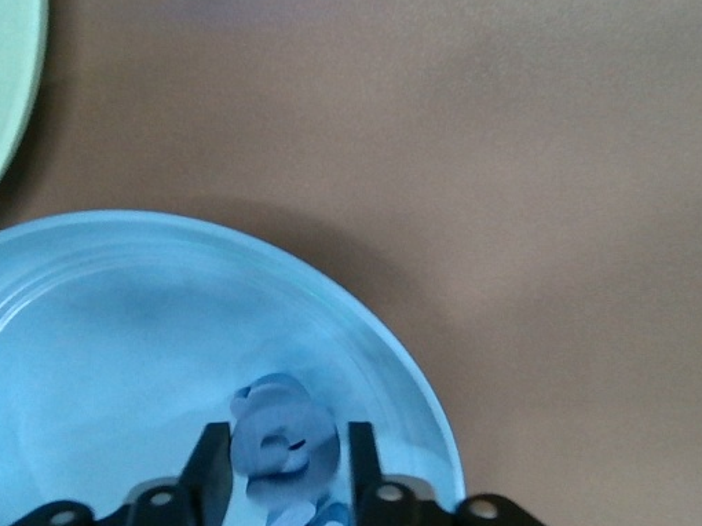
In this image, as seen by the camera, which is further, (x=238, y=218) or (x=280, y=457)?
(x=238, y=218)

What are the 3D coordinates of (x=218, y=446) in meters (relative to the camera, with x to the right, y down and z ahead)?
(-0.036, 0.050, 0.142)

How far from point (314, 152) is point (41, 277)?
0.10m

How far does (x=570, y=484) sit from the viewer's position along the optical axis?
0.648 ft

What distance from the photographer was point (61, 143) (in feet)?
0.56

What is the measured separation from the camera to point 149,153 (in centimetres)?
17.0

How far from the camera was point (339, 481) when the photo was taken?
0.16 m

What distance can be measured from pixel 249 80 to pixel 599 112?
109 mm

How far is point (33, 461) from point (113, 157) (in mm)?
122

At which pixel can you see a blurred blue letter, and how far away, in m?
(280,434), 0.142 m

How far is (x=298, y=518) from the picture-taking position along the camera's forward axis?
0.492 feet

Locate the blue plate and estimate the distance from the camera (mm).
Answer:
(88, 333), 184 mm

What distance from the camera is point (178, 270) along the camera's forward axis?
17.5cm

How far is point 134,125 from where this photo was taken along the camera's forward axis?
169mm

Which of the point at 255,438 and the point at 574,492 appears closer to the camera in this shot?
the point at 255,438

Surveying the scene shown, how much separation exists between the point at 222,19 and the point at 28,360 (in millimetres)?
137

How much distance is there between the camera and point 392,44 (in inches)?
6.37

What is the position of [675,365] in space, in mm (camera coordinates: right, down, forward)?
(110, 35, 186)

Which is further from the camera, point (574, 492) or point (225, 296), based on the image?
point (574, 492)
